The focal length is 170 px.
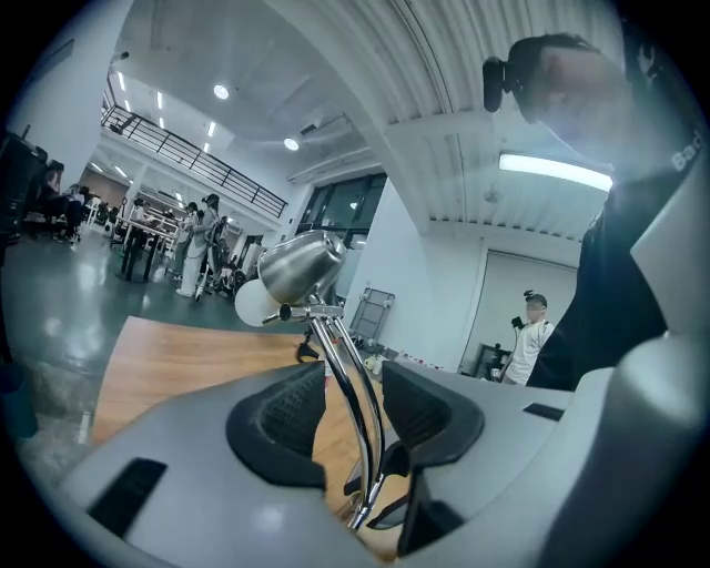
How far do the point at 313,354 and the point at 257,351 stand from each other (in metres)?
0.284

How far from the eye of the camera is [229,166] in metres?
4.259

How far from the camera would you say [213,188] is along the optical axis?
13.580 feet

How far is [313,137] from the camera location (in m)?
4.080

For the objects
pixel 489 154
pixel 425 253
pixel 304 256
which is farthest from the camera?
pixel 425 253

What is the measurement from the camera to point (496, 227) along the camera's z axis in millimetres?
2193

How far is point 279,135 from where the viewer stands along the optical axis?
4130mm

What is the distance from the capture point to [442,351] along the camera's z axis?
2.265 meters

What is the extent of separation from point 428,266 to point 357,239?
2025 millimetres

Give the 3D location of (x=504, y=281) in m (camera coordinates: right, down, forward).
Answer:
(2.383, -0.001, 2.160)

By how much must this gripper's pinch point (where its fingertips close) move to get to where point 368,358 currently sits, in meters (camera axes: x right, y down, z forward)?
(0.181, 1.021, 2.075)

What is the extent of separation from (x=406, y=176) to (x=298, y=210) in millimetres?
4826

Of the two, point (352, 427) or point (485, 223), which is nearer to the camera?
point (352, 427)

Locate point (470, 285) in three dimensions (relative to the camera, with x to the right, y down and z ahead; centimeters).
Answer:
(182.6, 6.9, 233.8)

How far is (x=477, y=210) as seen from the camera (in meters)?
2.060

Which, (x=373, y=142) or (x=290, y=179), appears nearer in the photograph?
(x=373, y=142)

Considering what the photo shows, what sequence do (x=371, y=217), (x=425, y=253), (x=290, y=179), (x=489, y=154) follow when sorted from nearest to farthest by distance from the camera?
(x=489, y=154) → (x=425, y=253) → (x=371, y=217) → (x=290, y=179)

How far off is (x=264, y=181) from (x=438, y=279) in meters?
6.637

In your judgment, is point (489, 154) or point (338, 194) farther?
point (338, 194)

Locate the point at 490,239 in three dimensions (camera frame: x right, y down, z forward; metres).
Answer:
(2.273, -0.709, 2.314)

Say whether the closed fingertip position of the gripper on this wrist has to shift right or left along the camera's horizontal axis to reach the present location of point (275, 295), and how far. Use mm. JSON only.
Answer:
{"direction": "left", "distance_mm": 65}

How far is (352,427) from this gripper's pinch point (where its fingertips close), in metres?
0.483

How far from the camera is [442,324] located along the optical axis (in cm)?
239.4

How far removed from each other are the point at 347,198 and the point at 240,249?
4988mm

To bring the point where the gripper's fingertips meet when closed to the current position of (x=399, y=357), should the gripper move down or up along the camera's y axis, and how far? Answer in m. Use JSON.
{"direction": "down", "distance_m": 1.137}

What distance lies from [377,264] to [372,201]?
2.106 metres

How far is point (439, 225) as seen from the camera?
2731 millimetres
